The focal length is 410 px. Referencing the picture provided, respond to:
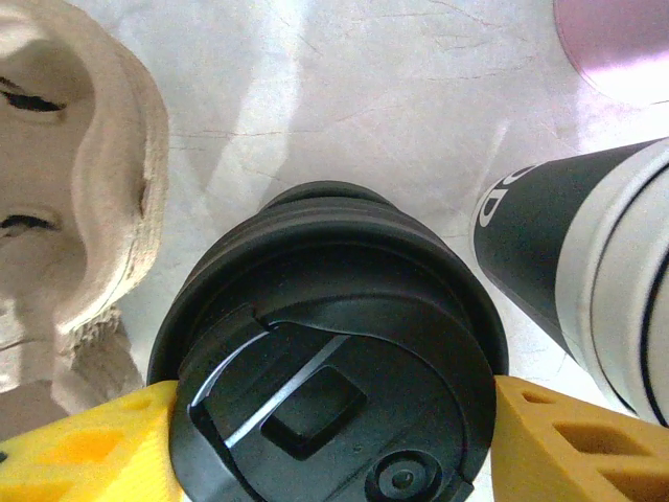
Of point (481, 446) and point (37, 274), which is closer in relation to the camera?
point (481, 446)

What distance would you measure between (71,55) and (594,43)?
0.695 feet

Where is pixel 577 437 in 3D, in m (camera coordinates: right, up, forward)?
(0.043, -0.032, 0.071)

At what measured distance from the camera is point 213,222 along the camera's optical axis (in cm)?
20.1

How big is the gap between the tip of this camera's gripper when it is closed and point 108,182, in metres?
0.092

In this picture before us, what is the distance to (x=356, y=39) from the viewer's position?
0.188 m

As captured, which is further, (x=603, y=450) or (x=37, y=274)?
(x=37, y=274)

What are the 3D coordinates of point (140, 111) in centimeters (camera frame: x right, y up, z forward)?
(-5.7, 4.3, 12.3)

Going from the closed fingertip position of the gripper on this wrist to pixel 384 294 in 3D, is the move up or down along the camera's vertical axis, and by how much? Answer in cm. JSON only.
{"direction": "up", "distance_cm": 2.8}

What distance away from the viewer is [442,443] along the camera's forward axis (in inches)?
3.21

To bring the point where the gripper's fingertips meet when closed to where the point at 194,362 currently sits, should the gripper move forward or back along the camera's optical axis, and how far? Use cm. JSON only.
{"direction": "back", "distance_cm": 1.8}

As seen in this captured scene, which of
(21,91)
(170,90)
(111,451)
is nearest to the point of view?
(111,451)

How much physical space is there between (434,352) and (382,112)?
14.6 cm

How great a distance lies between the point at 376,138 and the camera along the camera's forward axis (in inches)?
7.75

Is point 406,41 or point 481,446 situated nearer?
point 481,446

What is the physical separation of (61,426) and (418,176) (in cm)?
17.2

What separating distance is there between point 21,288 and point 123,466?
101 millimetres

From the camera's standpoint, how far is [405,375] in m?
0.077

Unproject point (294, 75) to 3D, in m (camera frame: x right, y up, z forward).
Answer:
(-0.016, 0.082, 0.190)

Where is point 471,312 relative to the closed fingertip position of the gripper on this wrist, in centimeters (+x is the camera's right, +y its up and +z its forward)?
(3.1, 2.1, 0.2)

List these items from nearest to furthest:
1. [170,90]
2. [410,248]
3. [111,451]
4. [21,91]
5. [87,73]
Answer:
[111,451] → [410,248] → [87,73] → [21,91] → [170,90]

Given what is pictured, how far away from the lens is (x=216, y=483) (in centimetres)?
7.8

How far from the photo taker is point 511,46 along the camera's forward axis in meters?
0.191

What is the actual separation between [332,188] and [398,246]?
0.263ft

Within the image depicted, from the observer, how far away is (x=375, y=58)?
190mm

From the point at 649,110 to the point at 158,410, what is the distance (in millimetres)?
246

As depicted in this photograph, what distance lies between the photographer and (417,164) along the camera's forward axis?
20.0cm
